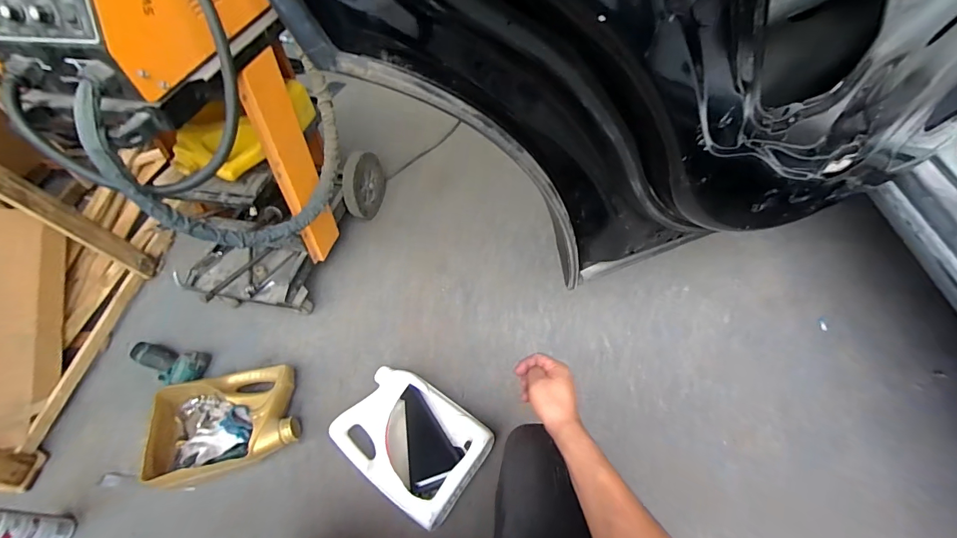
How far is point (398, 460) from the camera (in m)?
0.83
